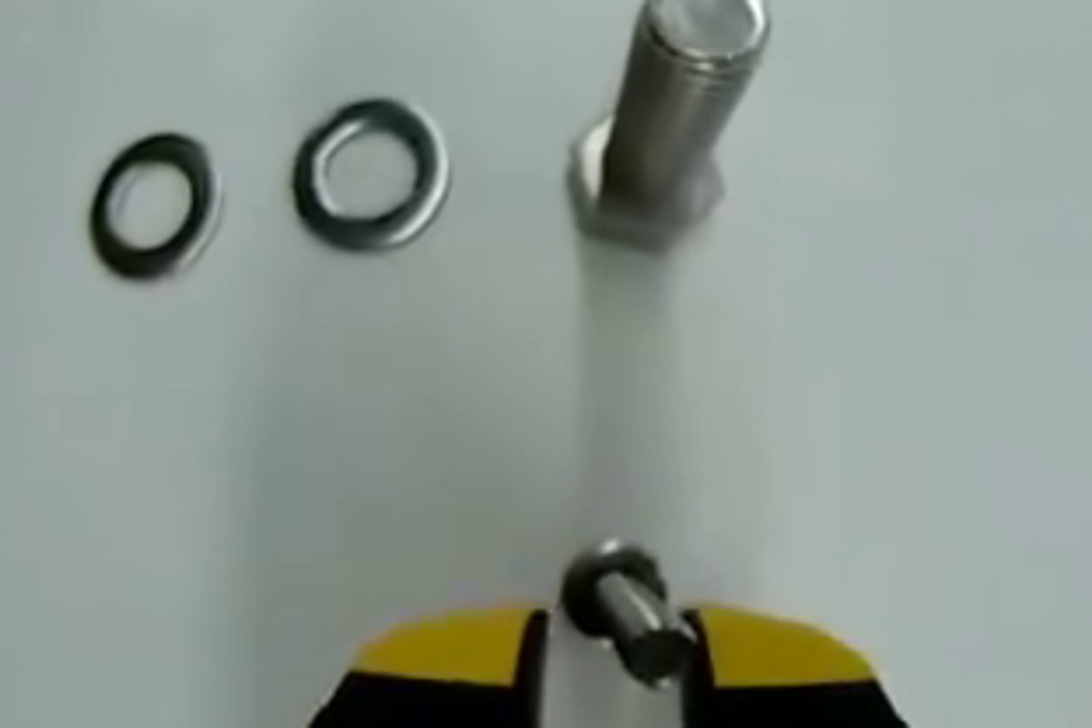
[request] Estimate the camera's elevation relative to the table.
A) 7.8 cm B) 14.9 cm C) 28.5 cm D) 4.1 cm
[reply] B)
